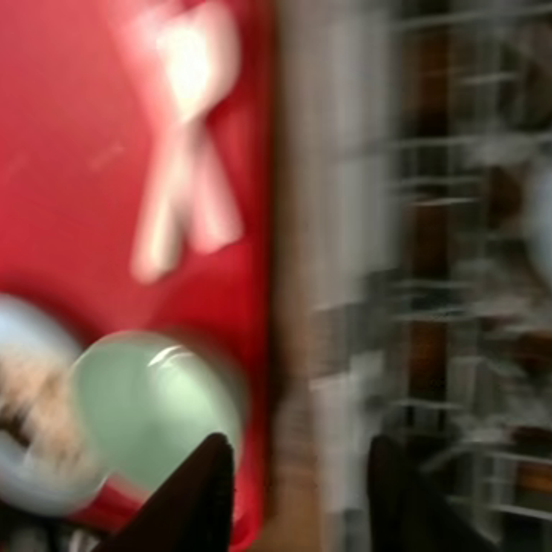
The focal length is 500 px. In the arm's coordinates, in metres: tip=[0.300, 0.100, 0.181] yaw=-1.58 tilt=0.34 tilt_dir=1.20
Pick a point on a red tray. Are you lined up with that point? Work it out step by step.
Red tray: at (16, 117)
Going straight down, the gripper lands at: (408, 242)
Error right in the picture ~ -0.263 m
Error up in the picture ~ 0.060 m
Picture right, in the arm's axes = (cos(yaw), sin(yaw)) = (cos(-1.58), sin(-1.58)) = (-0.009, -1.000)
Picture up, in the arm's axes = (-sin(yaw), cos(yaw)) = (1.000, -0.009)
Move = error right * picture right + error up * picture up = -0.263 * (-0.009, -1.000) + 0.060 * (1.000, -0.009) = (0.062, 0.262) m
Target = tip + move = (0.300, 0.100) + (0.062, 0.262) = (0.362, 0.362) m
Length of the move = sqrt(0.062**2 + 0.262**2) = 0.269 m
Lined up (within 0.02 m)? 0.269 >= 0.02, so no
